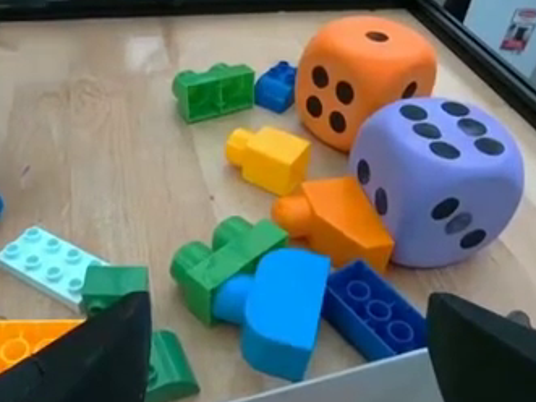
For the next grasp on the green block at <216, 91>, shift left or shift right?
Left.

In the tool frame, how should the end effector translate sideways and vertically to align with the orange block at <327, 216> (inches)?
Right: 1.6 inches / down: 2.0 inches.

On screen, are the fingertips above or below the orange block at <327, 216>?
Below.

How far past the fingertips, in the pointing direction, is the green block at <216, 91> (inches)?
13.5 inches.

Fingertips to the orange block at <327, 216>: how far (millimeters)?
212 millimeters.

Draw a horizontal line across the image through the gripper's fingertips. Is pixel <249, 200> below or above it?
Above.

